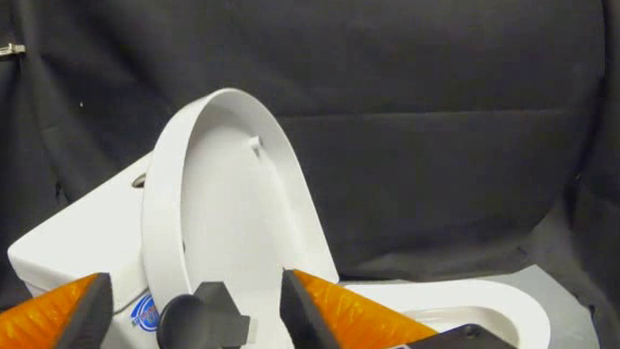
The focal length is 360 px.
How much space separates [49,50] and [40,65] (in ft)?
0.173

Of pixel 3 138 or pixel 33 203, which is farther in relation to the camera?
pixel 33 203

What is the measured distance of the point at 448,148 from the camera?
812 millimetres

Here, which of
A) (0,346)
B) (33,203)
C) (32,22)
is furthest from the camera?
(33,203)

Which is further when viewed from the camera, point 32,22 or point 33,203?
point 33,203

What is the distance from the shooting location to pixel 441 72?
72.8cm

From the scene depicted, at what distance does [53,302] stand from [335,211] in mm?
803

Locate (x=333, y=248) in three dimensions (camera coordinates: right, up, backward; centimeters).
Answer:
(7.1, -22.6, -94.7)

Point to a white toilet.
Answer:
[86, 242]

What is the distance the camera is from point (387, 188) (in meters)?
0.859

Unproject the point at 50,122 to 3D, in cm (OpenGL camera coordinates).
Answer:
(-66.9, 14.8, -74.3)

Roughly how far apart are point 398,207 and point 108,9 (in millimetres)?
896

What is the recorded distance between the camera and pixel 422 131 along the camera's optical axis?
790mm

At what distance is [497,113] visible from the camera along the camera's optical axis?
2.541 ft

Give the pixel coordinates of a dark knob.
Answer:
(200, 324)

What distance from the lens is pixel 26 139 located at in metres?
0.702

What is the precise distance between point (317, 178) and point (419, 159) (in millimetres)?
250

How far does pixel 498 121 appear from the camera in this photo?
0.783 meters

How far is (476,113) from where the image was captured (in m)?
0.773
